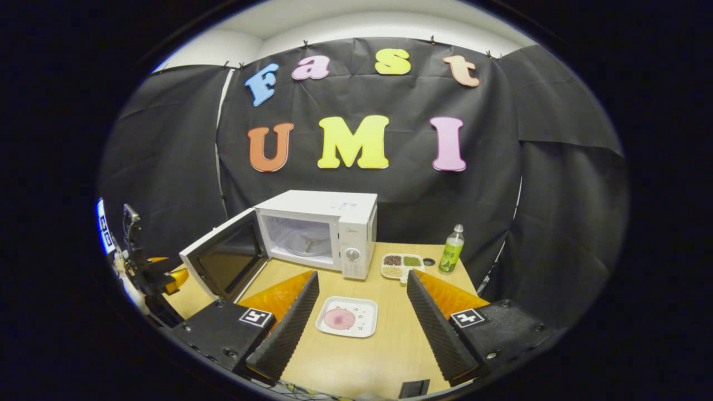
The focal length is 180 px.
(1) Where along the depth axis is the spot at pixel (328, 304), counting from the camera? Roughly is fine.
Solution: 0.44 m.
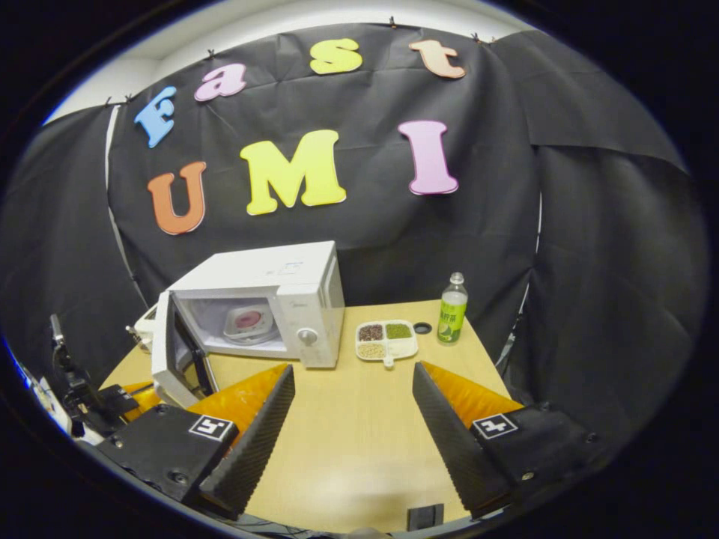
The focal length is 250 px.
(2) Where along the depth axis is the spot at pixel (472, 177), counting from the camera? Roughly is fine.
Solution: 0.71 m.
